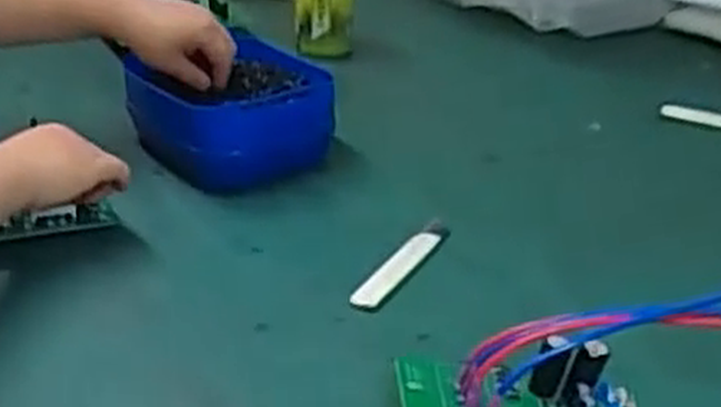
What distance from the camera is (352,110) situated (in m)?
1.08

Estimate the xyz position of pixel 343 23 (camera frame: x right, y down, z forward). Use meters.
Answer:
(-0.020, -0.200, 1.203)

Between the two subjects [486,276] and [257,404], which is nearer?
[257,404]

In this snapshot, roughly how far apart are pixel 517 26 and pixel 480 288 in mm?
523

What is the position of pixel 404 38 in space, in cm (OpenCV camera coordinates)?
(5.1, -20.1, 132.5)

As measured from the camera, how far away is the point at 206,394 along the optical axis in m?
0.68

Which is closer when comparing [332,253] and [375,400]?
[375,400]

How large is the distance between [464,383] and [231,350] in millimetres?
174

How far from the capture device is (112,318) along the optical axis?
765mm

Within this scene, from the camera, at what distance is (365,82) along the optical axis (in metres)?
1.15

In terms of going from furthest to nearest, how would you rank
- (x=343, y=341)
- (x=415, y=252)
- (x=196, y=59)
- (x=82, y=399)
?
(x=196, y=59) → (x=415, y=252) → (x=343, y=341) → (x=82, y=399)

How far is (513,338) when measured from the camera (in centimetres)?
62.5

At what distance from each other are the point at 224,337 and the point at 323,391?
0.10m

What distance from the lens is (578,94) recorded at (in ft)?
3.62

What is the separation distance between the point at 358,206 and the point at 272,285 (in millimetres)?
142

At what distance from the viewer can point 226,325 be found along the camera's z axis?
75.0 centimetres

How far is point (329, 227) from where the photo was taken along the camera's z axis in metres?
0.87

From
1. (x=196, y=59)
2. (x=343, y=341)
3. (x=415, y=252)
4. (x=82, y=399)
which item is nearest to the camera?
(x=82, y=399)

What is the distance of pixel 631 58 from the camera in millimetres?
1192

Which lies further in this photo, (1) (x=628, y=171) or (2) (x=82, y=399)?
(1) (x=628, y=171)

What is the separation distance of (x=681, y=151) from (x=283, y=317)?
465 millimetres

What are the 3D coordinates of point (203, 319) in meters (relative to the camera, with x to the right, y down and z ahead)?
(-0.114, 0.084, 0.757)

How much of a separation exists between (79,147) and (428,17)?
654 millimetres
